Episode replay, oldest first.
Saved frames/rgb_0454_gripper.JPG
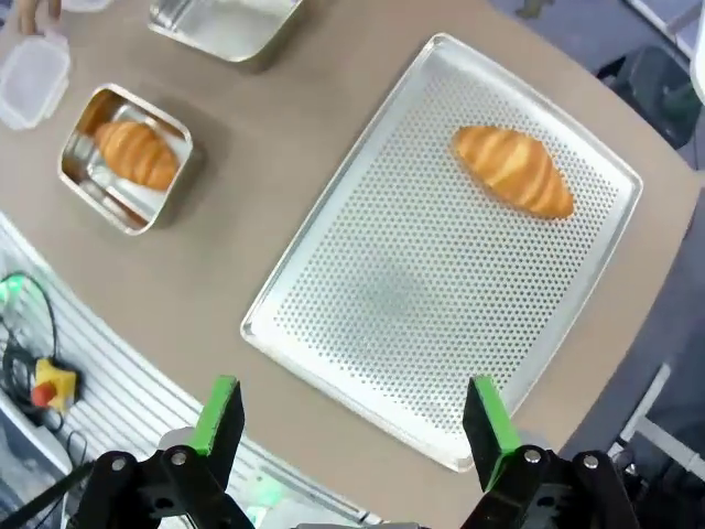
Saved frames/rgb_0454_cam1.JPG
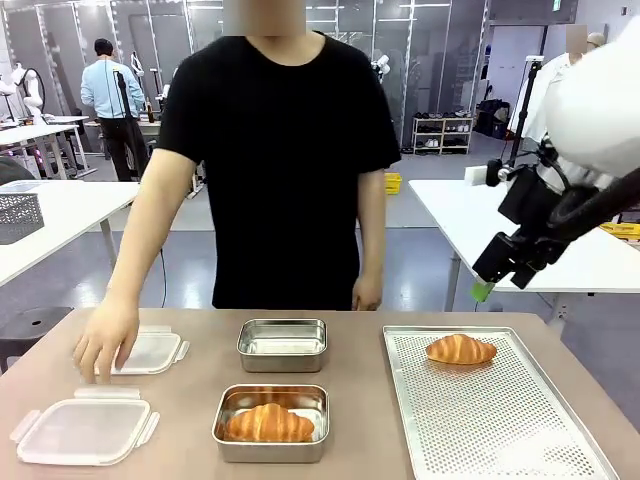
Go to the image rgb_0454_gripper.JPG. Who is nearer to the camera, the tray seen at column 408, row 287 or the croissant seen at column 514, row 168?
The croissant
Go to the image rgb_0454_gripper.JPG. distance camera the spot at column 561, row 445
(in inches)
16.1 inches
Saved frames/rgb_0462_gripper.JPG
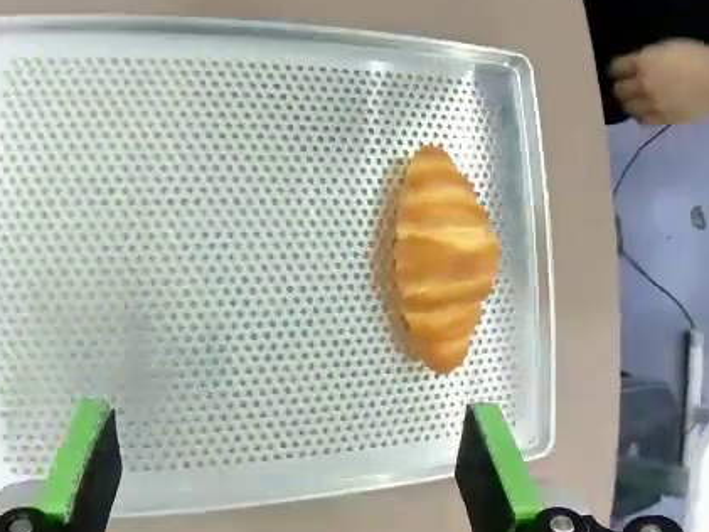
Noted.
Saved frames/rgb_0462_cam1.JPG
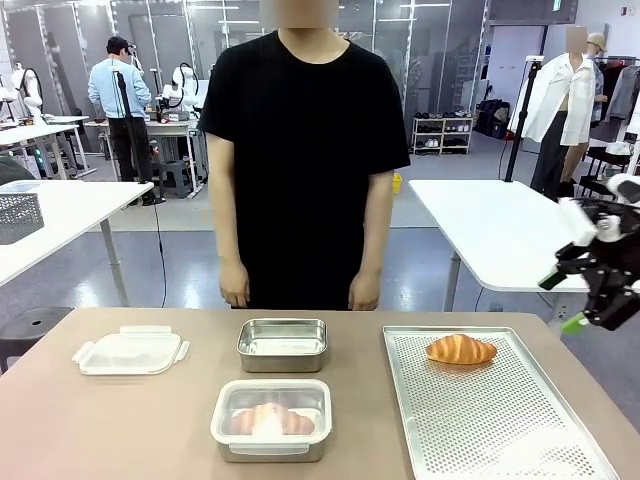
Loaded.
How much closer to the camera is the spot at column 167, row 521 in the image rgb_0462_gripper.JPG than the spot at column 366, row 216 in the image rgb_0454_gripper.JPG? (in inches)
2.9 inches
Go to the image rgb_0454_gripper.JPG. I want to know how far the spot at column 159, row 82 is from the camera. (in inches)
16.9 inches
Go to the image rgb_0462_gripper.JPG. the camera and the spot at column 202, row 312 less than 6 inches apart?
No
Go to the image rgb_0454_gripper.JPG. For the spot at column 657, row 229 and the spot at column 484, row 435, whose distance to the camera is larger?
The spot at column 657, row 229
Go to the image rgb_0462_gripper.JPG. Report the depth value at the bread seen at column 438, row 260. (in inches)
14.4 inches
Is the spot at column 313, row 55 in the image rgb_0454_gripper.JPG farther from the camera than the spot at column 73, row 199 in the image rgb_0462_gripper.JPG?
Yes
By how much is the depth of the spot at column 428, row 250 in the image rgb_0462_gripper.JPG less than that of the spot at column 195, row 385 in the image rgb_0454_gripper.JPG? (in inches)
3.0 inches
